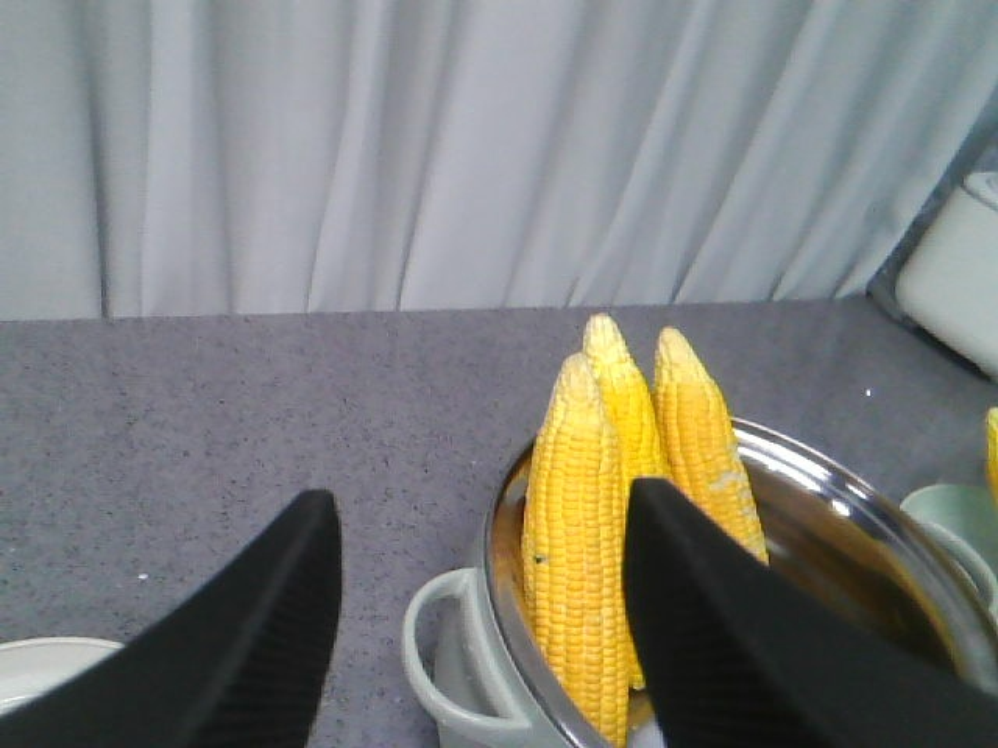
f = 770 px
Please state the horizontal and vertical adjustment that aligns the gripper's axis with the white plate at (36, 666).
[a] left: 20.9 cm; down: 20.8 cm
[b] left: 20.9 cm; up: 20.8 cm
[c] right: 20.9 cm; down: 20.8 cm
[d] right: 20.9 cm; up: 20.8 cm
[a] left: 20.9 cm; down: 20.8 cm
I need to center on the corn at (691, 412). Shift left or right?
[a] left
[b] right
[b] right
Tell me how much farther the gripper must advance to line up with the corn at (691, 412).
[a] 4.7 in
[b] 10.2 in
[b] 10.2 in
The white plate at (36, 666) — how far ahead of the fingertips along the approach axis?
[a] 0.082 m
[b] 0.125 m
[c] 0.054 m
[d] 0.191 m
[d] 0.191 m
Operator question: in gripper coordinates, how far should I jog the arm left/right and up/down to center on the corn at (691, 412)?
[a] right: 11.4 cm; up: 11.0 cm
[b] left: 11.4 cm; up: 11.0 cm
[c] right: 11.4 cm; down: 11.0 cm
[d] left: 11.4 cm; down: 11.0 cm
[c] right: 11.4 cm; down: 11.0 cm
